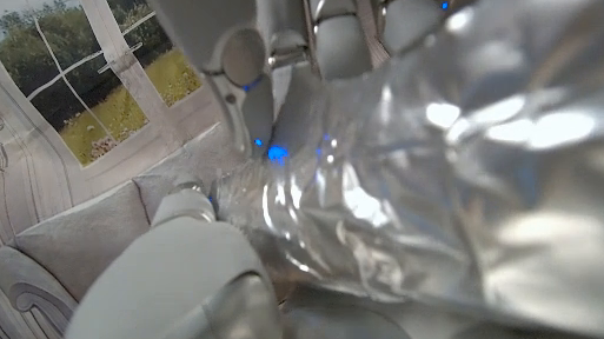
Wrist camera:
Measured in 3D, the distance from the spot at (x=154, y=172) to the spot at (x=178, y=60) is 18 cm.
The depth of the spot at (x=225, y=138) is 48 cm.
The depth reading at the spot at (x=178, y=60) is 47 cm.
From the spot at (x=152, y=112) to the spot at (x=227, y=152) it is 14 cm.
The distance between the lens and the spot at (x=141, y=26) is 47 cm.
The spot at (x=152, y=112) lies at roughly 48 cm from the camera.
